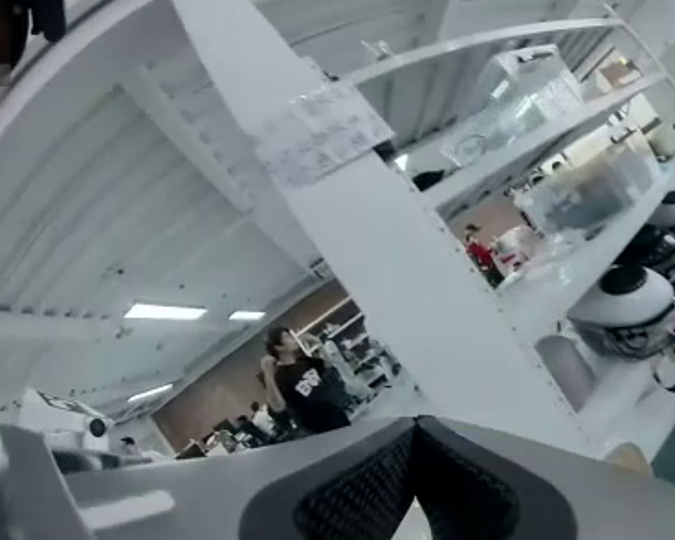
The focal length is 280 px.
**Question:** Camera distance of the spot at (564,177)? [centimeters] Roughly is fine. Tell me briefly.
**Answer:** That's 94 cm.

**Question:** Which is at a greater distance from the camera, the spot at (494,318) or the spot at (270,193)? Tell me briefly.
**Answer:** The spot at (270,193) is farther.

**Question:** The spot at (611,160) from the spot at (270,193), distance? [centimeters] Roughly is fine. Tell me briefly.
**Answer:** About 294 cm.

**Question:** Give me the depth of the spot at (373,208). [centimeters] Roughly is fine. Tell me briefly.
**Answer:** Looks like 57 cm.

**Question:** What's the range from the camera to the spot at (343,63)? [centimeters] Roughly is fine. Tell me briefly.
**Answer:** 199 cm.

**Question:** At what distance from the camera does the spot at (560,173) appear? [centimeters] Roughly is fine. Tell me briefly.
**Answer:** Around 96 cm.

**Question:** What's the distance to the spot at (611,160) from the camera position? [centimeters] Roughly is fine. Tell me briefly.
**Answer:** Its depth is about 68 cm.

